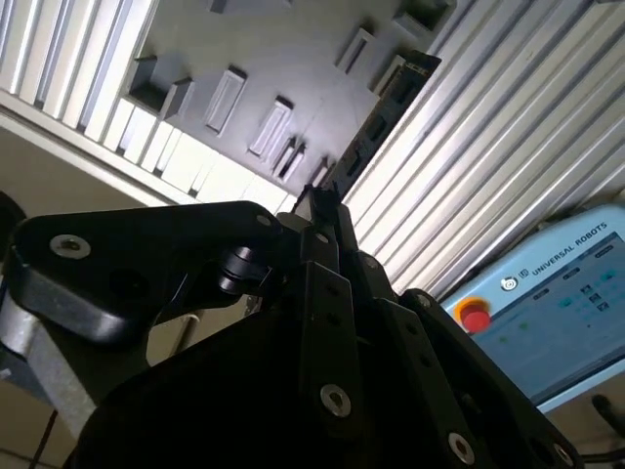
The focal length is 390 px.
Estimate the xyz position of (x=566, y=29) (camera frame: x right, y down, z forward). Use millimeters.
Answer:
(212, -169, 317)

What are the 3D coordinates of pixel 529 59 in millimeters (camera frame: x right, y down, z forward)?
(188, -150, 328)

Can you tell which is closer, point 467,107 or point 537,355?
point 467,107

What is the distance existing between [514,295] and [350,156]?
0.331 metres

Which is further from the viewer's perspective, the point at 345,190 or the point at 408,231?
the point at 408,231

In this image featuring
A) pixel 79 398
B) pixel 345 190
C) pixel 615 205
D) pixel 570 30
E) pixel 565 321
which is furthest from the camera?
pixel 565 321

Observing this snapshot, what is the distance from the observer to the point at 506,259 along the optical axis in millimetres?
391

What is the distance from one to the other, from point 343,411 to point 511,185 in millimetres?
382

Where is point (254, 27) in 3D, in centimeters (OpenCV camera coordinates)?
(-4.7, -17.0, 31.7)

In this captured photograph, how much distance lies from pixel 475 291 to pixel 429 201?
0.356 feet

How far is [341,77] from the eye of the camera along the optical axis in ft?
1.095

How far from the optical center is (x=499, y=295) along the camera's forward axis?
406 millimetres

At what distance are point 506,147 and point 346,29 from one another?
18.5 centimetres

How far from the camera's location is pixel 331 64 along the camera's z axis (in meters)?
0.330

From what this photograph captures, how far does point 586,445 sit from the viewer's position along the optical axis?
6.076ft

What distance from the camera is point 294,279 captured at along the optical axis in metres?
0.096

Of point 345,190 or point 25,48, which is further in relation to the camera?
point 25,48

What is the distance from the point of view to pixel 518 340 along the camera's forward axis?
0.439 m

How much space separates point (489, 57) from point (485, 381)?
0.324 m

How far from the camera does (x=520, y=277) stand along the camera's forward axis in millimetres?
395

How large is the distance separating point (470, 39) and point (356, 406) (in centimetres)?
34.6

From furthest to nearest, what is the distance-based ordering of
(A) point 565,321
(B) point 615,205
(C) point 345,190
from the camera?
(A) point 565,321 > (B) point 615,205 > (C) point 345,190

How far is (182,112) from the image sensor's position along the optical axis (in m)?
0.350
